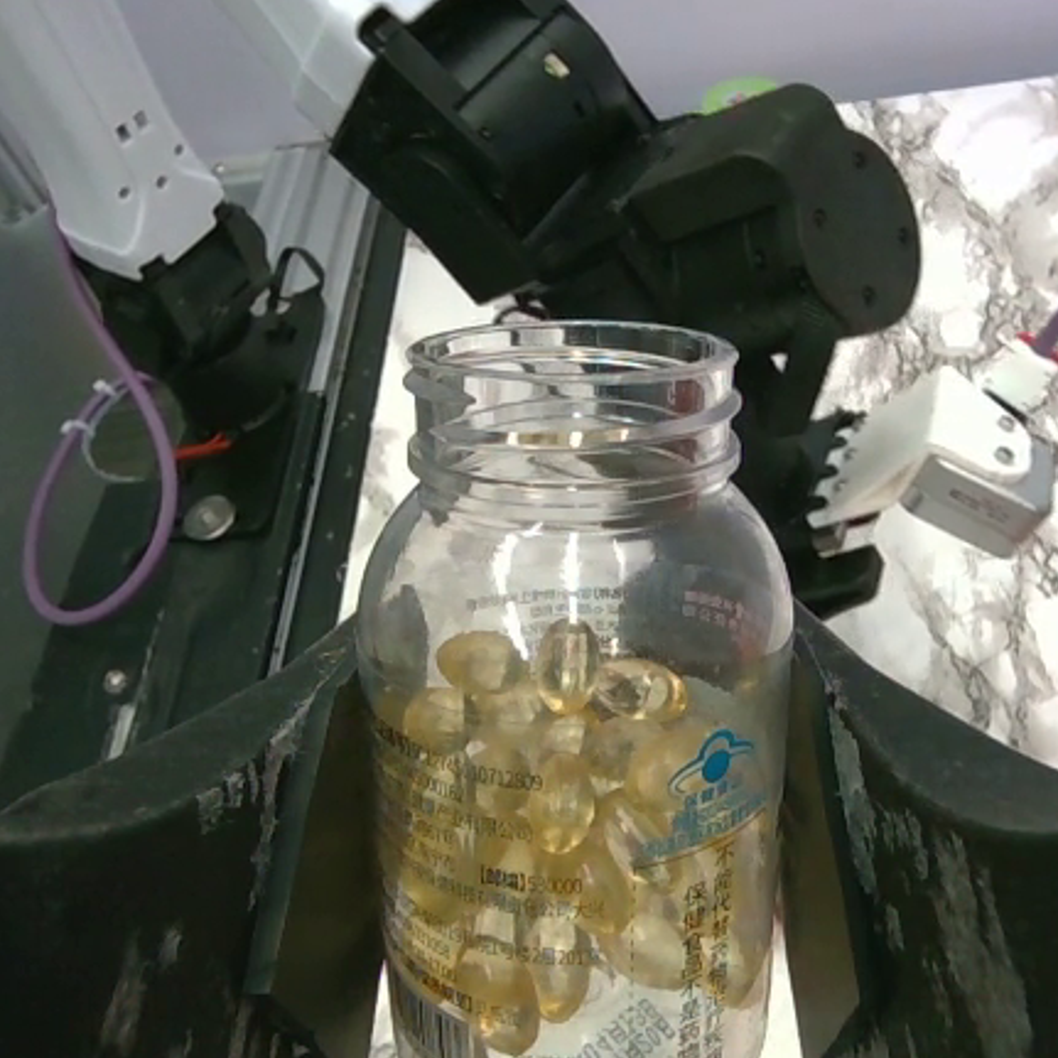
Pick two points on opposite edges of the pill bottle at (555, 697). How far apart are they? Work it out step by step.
Real size ≈ 4.5 cm
Edge pixels: (366, 697), (786, 697)
Apparent size = 786 - 366 = 420 px
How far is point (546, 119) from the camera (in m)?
0.28
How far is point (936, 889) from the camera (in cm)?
6.4
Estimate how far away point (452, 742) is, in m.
0.09
